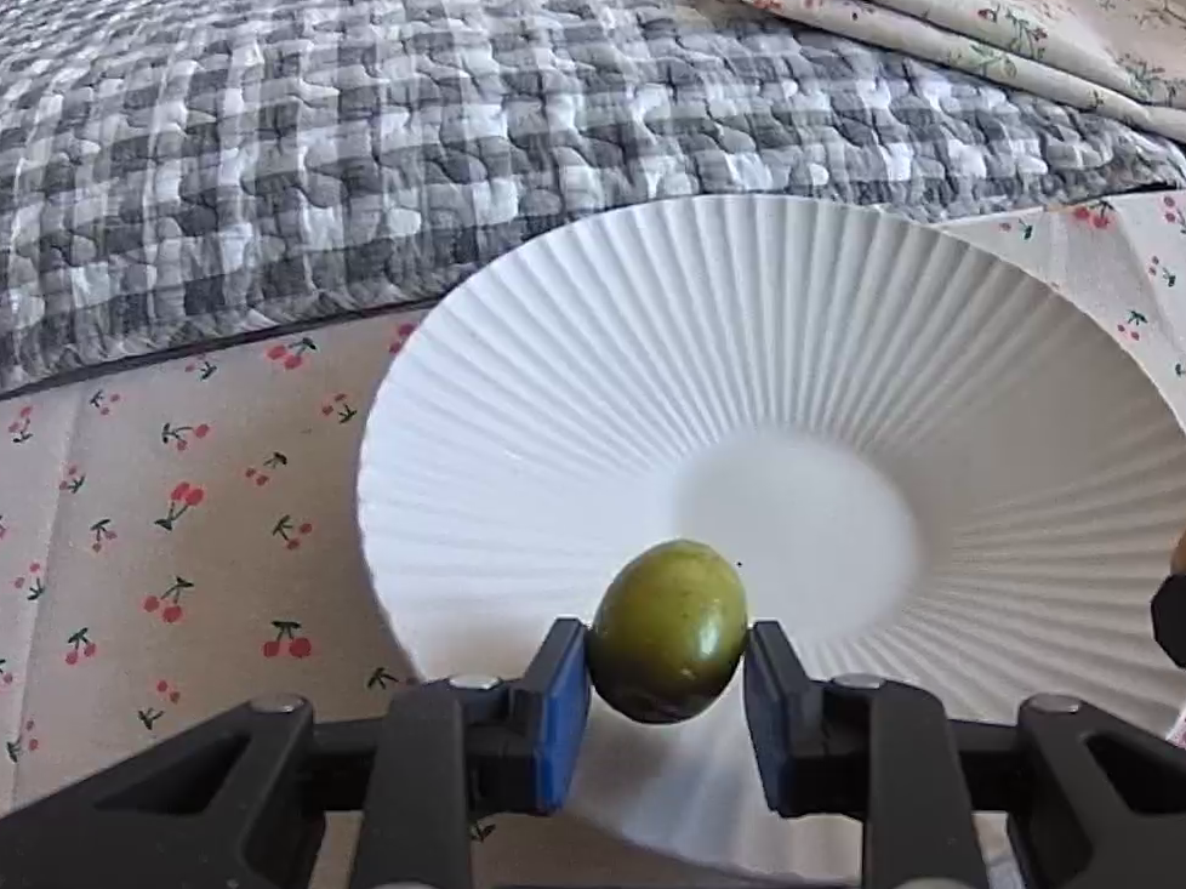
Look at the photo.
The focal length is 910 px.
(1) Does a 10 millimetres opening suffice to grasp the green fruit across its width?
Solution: no
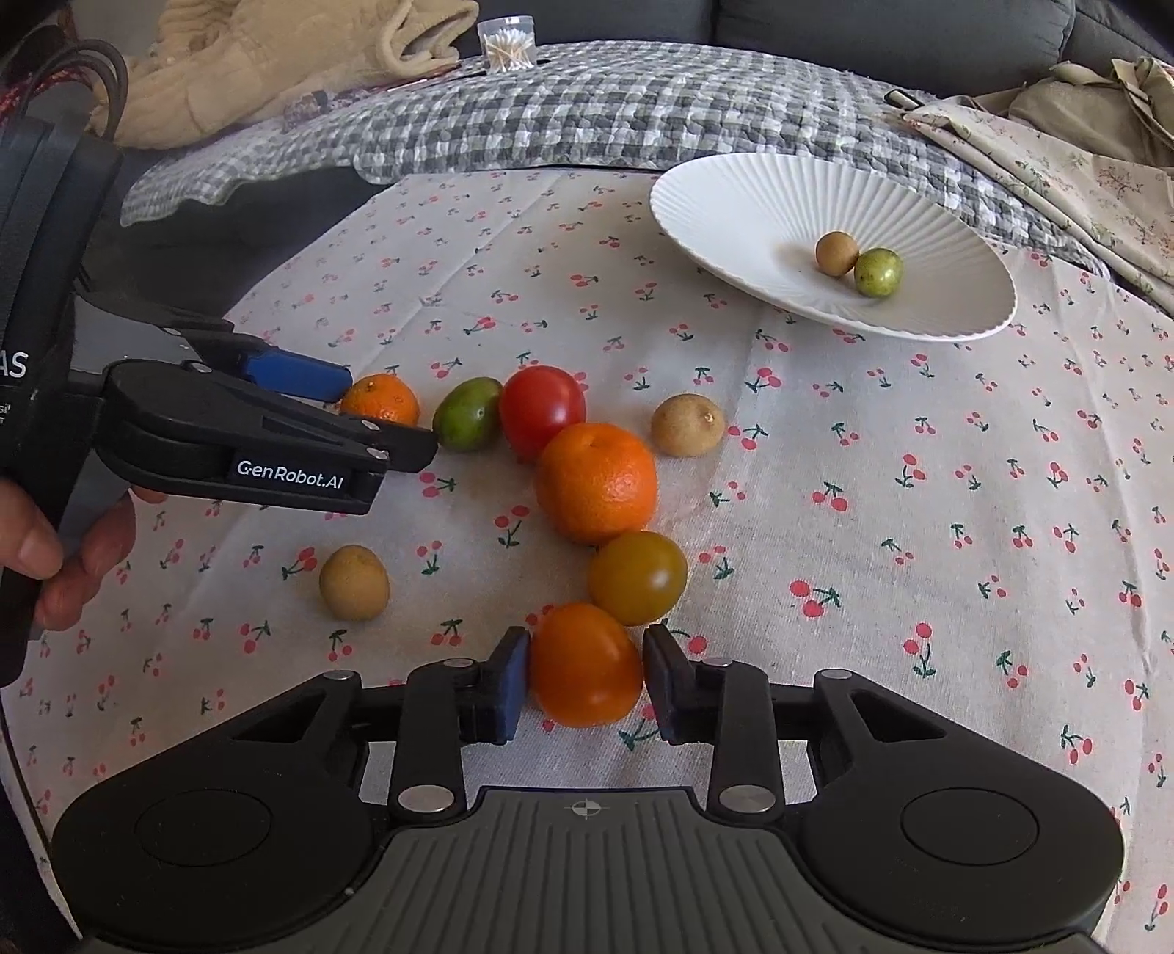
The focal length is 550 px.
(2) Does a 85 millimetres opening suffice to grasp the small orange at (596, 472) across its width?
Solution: yes
